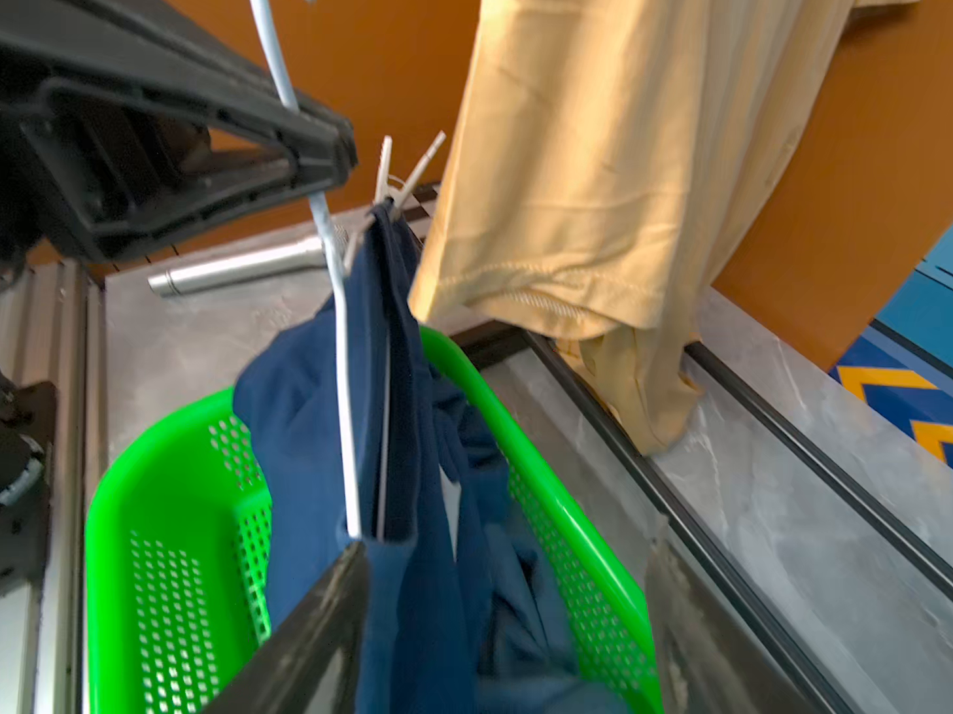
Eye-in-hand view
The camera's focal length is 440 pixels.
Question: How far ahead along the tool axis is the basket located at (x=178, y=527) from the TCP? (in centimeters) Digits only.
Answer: 15.9

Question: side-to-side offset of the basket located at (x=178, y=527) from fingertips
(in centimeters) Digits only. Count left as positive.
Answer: +24.5

